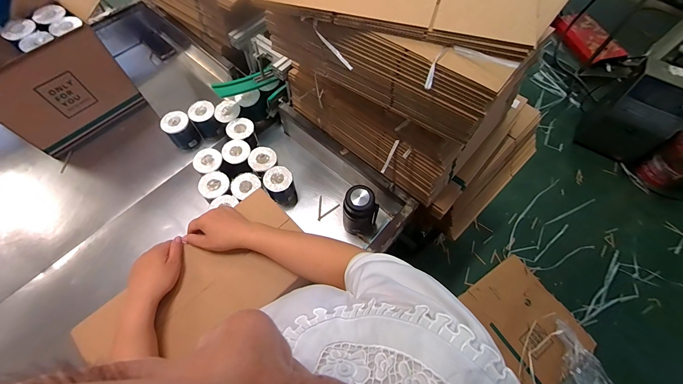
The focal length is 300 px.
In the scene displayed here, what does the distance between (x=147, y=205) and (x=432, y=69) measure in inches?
40.00

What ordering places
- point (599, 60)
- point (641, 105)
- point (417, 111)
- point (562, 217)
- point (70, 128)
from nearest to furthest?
1. point (417, 111)
2. point (70, 128)
3. point (641, 105)
4. point (562, 217)
5. point (599, 60)

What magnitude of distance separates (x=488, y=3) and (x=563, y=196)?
5.267 ft

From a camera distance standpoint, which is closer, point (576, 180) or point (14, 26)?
point (14, 26)

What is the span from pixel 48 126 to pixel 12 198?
10.55 inches

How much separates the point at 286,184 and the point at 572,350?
205.0 centimetres

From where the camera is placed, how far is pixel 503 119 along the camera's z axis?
3.332 ft

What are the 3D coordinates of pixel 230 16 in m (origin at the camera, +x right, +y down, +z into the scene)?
(-0.357, -0.563, 0.961)

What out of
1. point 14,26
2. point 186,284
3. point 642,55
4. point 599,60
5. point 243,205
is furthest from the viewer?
point 599,60

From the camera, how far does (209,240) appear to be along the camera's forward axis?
53.7cm

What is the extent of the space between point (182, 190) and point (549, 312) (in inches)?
77.86

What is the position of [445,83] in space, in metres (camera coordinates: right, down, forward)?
(0.201, -0.210, 0.579)

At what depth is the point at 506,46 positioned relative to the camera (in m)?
0.550

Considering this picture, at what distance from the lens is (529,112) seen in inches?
43.31

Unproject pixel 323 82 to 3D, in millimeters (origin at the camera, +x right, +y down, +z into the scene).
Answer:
(-53, -330, 902)

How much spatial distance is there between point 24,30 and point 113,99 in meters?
0.282

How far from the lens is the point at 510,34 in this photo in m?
0.551

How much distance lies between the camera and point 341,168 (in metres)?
1.060

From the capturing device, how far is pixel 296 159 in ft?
3.730

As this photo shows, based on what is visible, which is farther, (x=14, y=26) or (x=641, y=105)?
(x=641, y=105)

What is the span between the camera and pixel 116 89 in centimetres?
111.5

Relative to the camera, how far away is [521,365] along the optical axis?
1753mm

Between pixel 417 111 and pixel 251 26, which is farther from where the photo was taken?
pixel 251 26
